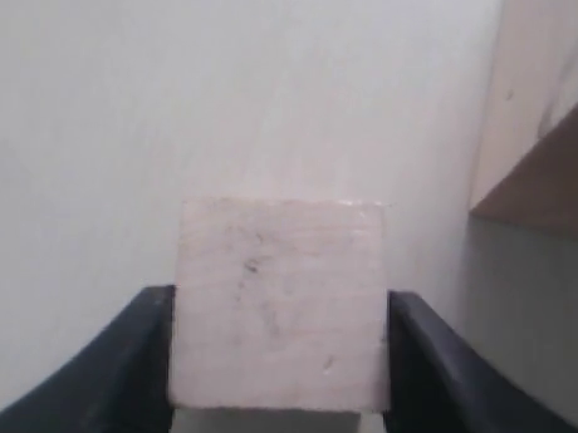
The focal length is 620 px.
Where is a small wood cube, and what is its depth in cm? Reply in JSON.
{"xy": [279, 318], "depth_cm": 11.3}
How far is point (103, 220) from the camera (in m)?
0.165
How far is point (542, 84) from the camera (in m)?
0.121
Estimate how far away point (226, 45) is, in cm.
18.3
